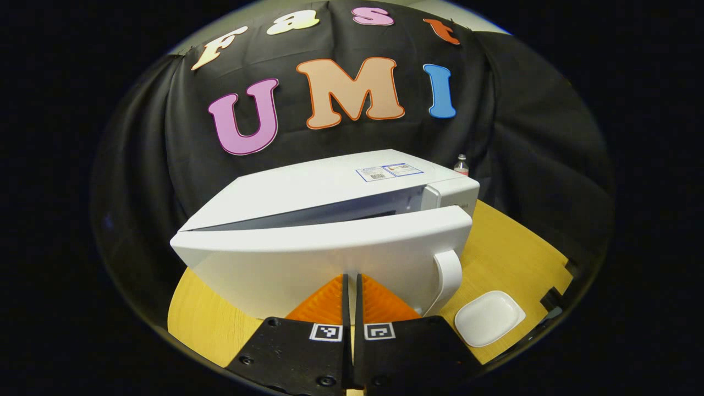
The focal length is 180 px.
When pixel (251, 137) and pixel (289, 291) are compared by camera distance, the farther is pixel (251, 137).
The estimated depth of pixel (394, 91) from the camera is 52.3 cm.
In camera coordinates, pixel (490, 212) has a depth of 48.8 cm.
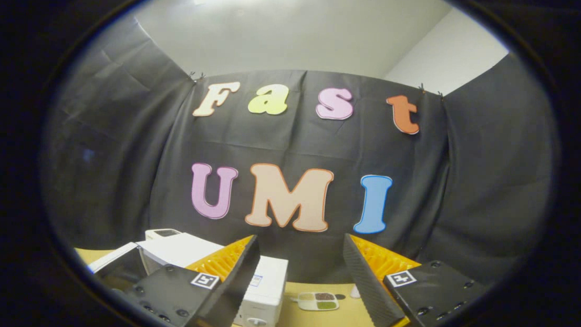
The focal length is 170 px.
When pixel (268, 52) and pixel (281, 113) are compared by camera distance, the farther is pixel (268, 52).
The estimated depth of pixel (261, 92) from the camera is 95.0 cm.
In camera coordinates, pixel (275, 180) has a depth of 77.1 cm.
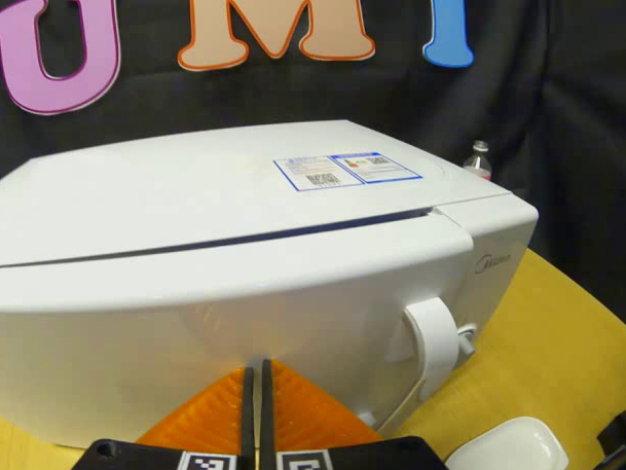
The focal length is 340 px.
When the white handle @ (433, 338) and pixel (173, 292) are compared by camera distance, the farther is the white handle @ (433, 338).
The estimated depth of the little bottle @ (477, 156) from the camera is 56.4 cm.
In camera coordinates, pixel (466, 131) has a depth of 64.9 cm.
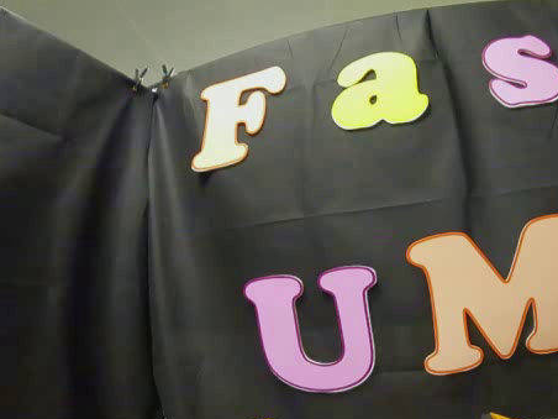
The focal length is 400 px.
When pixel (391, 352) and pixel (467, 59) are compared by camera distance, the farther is pixel (467, 59).
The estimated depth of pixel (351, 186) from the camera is 84.9 cm.
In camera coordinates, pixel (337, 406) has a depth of 72.5 cm.
